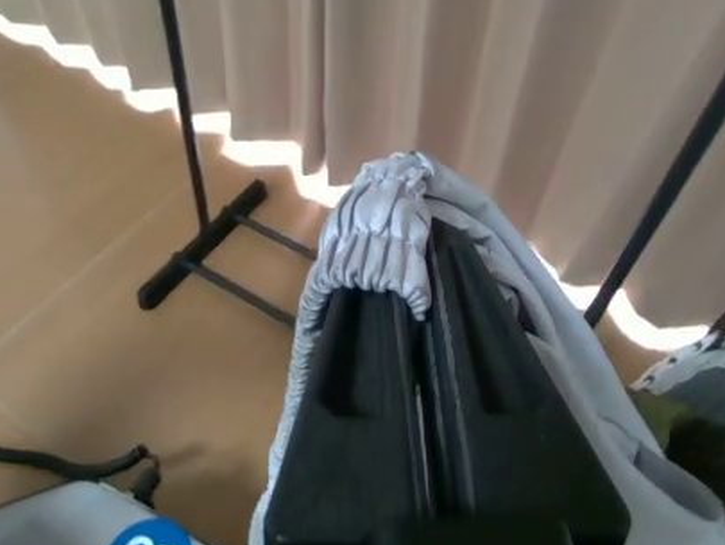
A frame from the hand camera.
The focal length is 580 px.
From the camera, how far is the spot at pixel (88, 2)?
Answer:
1324mm
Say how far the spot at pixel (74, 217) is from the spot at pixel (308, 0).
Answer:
690mm
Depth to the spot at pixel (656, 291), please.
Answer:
1101mm
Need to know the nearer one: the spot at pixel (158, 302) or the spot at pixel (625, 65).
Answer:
The spot at pixel (625, 65)
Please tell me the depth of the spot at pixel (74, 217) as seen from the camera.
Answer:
1260mm
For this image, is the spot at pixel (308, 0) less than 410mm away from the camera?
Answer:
Nope
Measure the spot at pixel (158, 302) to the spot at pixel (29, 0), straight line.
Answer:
916mm
